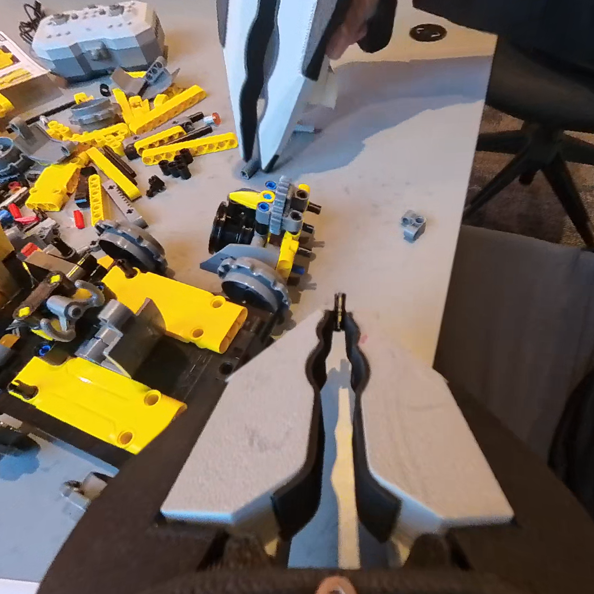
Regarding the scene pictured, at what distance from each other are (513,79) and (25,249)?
0.873 meters

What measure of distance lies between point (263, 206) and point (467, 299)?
0.637 feet

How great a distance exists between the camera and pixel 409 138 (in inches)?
11.04

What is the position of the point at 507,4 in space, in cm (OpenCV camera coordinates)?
(14.9, -19.9, 26.5)

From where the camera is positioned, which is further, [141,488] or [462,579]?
[141,488]

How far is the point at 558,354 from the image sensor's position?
24.9 centimetres

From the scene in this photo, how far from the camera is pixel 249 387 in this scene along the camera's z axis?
3.66 inches

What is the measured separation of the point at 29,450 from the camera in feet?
0.598

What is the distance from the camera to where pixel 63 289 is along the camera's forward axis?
0.508ft

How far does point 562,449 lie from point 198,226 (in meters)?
0.286

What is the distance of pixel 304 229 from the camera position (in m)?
0.228

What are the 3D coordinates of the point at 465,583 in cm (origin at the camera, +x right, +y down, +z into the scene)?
(2.4, 4.1, 4.3)

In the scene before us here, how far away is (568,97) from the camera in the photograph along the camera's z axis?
688 millimetres

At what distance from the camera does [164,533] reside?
0.060 metres

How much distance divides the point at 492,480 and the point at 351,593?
35 millimetres

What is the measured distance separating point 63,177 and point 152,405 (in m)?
0.228

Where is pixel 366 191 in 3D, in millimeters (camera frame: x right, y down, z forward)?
(50, -69, 255)

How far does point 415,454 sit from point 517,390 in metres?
0.226

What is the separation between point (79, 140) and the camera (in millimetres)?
325
